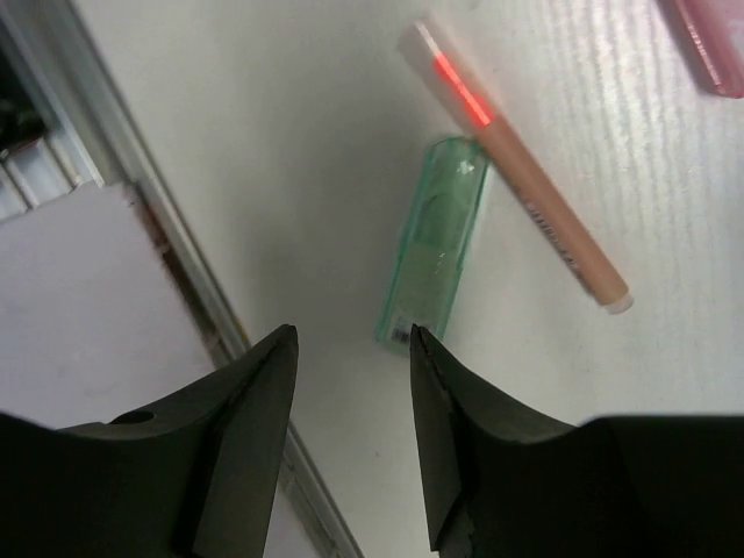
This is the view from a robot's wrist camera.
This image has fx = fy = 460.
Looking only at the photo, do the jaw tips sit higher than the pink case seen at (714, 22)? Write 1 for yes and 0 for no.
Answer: 0
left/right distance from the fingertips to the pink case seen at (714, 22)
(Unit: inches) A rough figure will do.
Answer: 4 in right
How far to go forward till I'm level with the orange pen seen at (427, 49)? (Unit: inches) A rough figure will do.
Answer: 3 in
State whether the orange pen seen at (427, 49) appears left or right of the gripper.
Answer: right
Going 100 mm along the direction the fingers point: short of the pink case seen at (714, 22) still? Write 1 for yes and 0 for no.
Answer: 0
